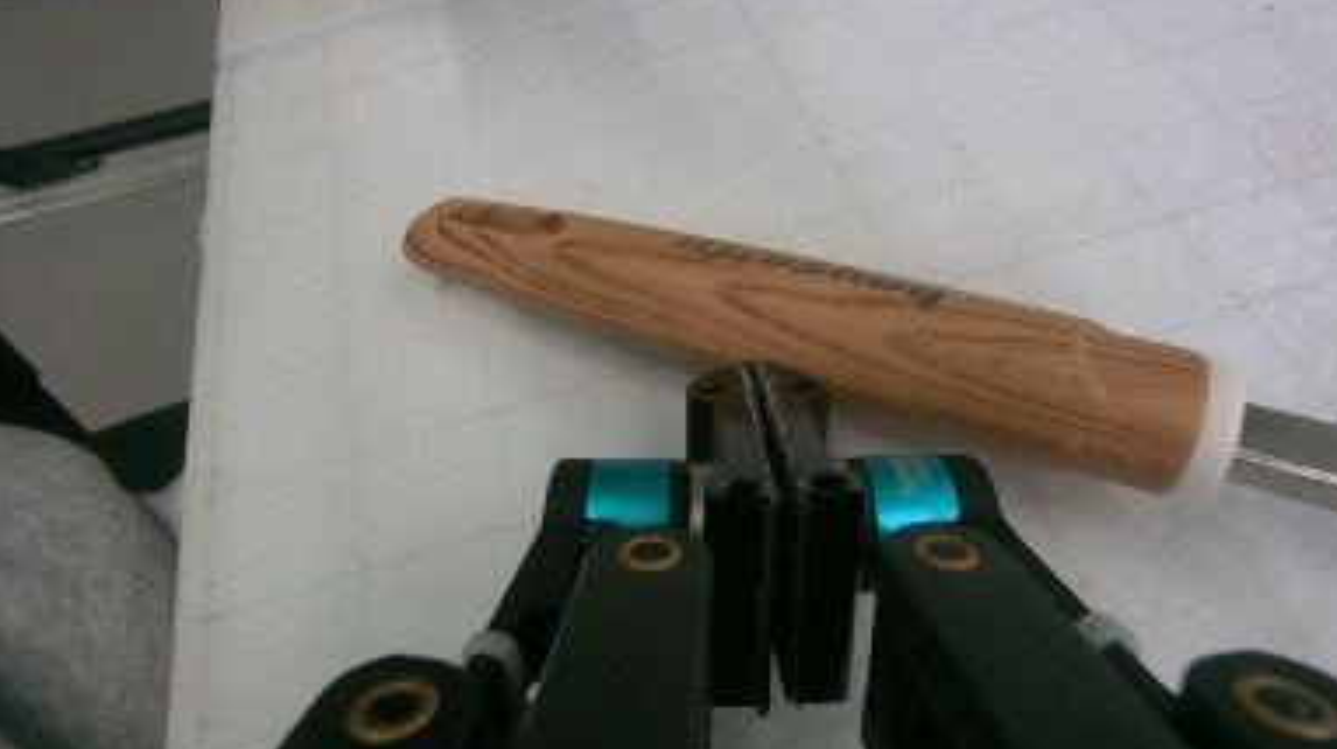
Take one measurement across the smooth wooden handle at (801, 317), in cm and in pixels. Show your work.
Actual size ≈ 12.3 cm
Edges: (428, 211), (1232, 440)
Size in pixels = √((1232 − 428)² + (440 − 211)²) = 836 px
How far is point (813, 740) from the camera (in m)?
0.09
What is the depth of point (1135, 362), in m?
0.09
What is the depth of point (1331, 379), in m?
0.11
